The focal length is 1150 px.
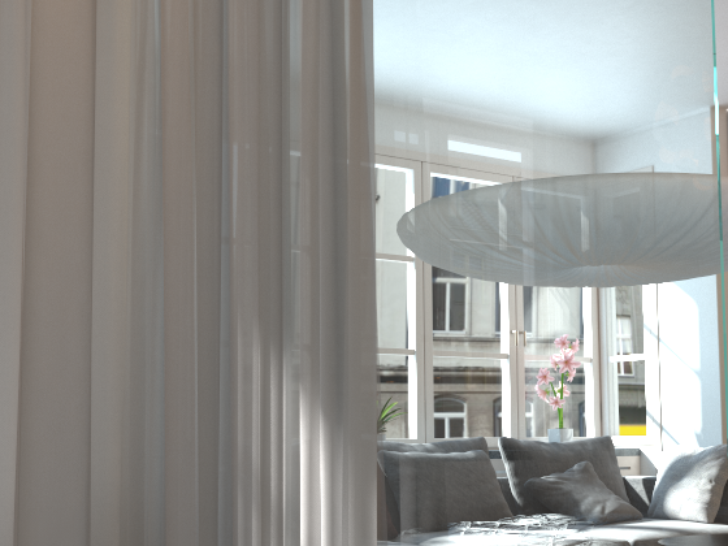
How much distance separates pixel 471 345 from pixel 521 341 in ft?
0.62

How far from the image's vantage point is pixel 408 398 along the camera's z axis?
3043 millimetres

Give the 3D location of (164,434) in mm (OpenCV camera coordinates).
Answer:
(-273, 222, 1576)

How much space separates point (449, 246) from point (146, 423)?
1514mm

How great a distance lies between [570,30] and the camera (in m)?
2.63

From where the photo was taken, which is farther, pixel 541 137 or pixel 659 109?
pixel 541 137

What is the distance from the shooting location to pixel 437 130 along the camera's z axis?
3.03 metres

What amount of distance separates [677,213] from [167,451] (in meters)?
1.25

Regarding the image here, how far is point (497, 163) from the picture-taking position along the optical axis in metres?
2.81

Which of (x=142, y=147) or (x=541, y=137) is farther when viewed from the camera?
(x=541, y=137)

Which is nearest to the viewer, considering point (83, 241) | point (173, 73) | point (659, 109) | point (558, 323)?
point (83, 241)

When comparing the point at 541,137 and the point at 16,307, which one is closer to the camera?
the point at 16,307

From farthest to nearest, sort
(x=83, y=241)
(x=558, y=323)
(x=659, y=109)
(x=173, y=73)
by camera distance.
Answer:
(x=558, y=323) → (x=659, y=109) → (x=173, y=73) → (x=83, y=241)

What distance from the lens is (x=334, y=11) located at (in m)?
1.82

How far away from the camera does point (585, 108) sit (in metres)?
2.56

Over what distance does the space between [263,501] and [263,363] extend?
19 centimetres

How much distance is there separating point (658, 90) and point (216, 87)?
113cm

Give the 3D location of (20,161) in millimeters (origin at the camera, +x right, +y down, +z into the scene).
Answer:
(-449, -144, 1530)

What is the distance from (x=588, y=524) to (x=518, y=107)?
100 cm

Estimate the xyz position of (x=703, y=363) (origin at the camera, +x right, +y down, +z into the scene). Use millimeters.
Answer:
(665, 177, 2222)

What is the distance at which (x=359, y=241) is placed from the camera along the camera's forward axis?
5.83 feet

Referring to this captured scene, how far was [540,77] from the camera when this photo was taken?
2702 millimetres

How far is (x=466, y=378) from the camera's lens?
9.34ft
